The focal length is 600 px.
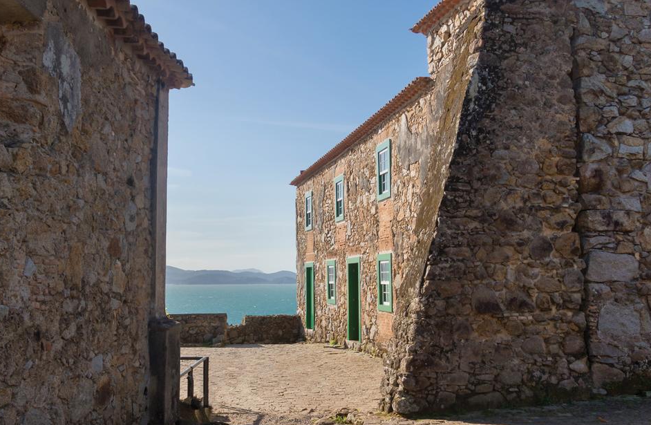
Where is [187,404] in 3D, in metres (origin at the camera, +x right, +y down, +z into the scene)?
(-1.75, 2.44, 7.62)

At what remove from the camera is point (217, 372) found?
42.6ft

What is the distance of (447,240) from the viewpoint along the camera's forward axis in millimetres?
6881

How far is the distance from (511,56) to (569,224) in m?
2.16

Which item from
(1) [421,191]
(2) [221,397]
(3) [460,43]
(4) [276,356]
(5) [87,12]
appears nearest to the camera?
(5) [87,12]

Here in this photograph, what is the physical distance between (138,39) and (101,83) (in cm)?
77

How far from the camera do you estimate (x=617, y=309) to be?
22.9 feet

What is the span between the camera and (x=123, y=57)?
5875 mm

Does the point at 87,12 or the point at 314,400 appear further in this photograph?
the point at 314,400

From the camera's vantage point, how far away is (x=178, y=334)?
6884mm

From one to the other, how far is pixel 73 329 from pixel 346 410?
3997mm

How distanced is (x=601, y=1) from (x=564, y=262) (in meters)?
3.32

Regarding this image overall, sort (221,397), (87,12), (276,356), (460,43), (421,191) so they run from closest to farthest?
(87,12) < (460,43) < (221,397) < (421,191) < (276,356)

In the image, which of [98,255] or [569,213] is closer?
[98,255]

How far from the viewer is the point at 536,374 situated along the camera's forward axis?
22.3 ft

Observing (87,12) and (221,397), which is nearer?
(87,12)

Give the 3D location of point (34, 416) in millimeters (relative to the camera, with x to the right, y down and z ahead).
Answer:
(-1965, 1379, 4071)

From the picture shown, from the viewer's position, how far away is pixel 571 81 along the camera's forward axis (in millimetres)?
7385

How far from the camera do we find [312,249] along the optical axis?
2073 centimetres

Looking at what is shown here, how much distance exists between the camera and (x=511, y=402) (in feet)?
21.9

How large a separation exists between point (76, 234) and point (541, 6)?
5.97 meters

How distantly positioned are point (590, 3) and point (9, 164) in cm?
681

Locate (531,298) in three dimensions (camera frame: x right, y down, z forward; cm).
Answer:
(241, 100, 696)
